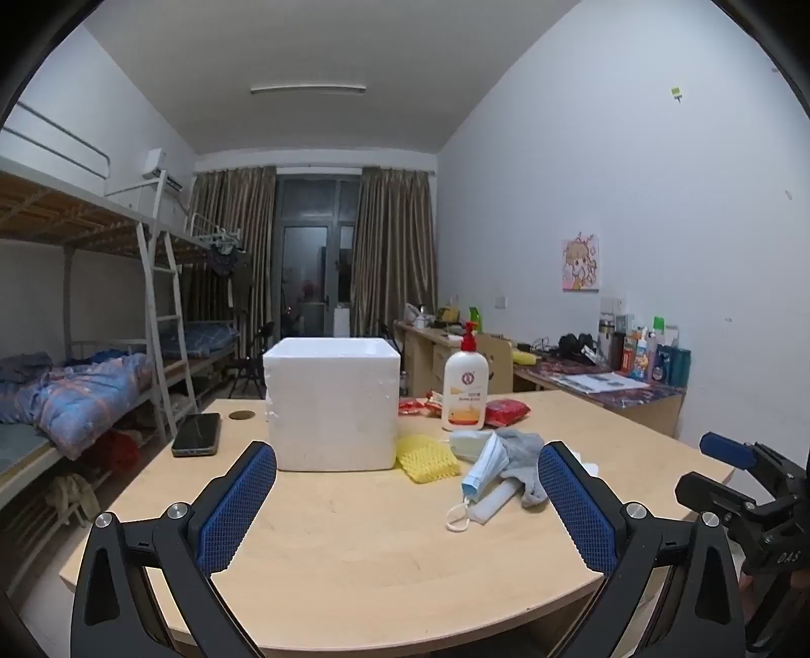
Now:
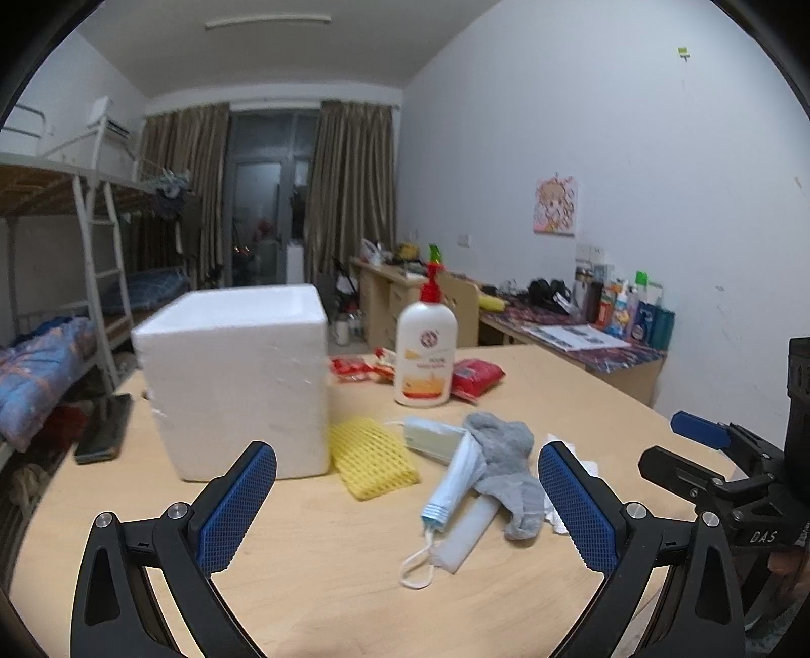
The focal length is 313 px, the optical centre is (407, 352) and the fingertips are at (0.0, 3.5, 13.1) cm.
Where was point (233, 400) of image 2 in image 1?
[334, 408]
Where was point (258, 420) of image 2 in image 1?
[349, 424]
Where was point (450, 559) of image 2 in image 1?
[481, 515]
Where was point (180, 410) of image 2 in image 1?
[291, 414]
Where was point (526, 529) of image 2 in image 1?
[536, 496]
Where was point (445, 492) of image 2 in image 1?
[478, 469]
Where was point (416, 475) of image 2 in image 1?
[458, 468]
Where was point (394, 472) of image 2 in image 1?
[442, 464]
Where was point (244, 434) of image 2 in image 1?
[336, 435]
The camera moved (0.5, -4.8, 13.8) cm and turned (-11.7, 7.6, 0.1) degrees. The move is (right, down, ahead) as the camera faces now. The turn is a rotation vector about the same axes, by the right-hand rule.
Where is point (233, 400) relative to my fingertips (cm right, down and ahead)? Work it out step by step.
Match in image 1: (334, 408)
Lens distortion: too large to triangulate
Depth by eye ≈ 23.3 cm
Right of the camera ≈ -14.7 cm
Down from the camera ≈ 4.1 cm
From the fingertips = (right, down, depth) − fingertips = (-14.7, 4.1, 23.3) − (0.0, 3.5, 13.1) = (-14.7, 0.6, 10.2) cm
Between the fingers? no
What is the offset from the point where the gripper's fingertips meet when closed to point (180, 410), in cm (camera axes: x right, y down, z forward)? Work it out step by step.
Match in image 1: (291, 414)
Lens distortion: too large to triangulate
Depth by eye ≈ 21.8 cm
Right of the camera ≈ -19.9 cm
Down from the camera ≈ 5.1 cm
From the fingertips = (right, down, depth) − fingertips = (-19.9, 5.1, 21.8) − (0.0, 3.5, 13.1) = (-19.9, 1.6, 8.7) cm
Between the fingers? no
